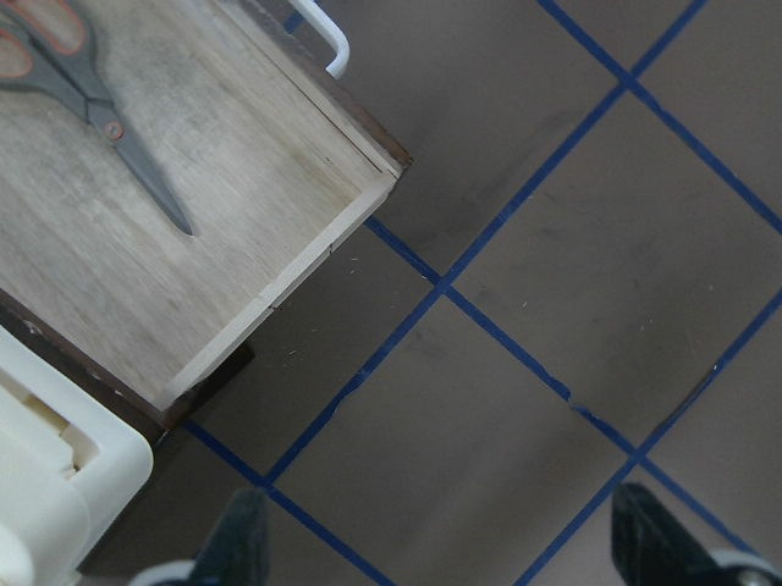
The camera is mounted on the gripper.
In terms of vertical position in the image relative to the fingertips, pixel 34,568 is further down.
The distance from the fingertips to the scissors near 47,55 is 37.0 cm.
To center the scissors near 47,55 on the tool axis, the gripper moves 23.4 cm to the left and 18.8 cm up.
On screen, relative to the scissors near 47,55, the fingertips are lower.
